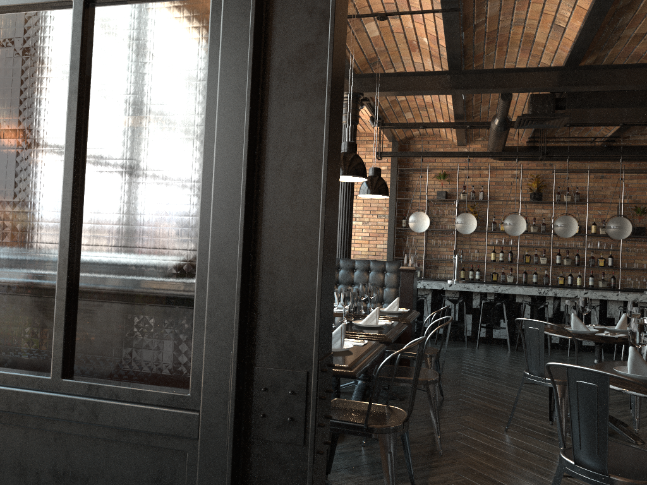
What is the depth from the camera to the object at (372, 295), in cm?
513.7
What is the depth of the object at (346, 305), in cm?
406.2
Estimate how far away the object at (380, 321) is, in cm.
415.7
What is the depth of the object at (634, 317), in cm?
417.5
